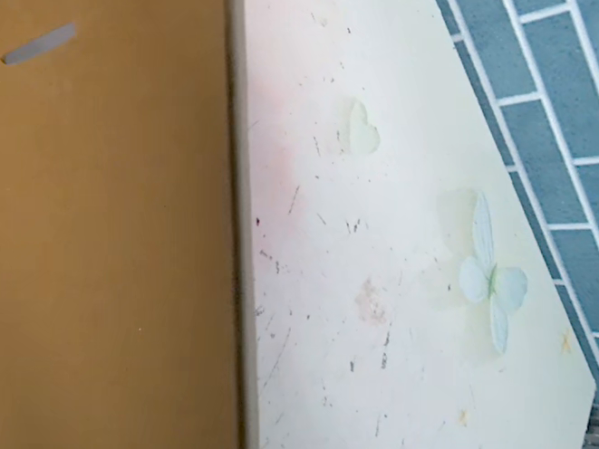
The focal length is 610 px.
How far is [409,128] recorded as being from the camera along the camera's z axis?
0.447m

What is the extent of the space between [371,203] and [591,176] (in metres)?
0.232

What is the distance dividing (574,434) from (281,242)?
41.7 centimetres

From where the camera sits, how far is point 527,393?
21.86 inches

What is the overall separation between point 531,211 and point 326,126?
28.8 cm

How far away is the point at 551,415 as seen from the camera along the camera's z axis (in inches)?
23.08

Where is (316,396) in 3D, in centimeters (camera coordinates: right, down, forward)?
(0.7, 8.7, 35.7)

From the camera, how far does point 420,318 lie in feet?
1.450

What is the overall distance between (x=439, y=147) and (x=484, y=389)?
0.174 meters

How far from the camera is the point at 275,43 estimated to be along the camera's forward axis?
348mm

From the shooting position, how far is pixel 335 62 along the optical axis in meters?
0.389

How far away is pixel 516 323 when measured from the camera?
0.548m

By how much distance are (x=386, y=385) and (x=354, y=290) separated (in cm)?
6.2

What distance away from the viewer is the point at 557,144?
0.530 metres

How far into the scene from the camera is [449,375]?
46.5cm

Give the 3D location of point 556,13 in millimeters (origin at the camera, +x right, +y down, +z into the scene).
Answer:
(188, -148, 460)

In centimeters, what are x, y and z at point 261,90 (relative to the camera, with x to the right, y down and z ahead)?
(-2.2, -7.0, 33.6)
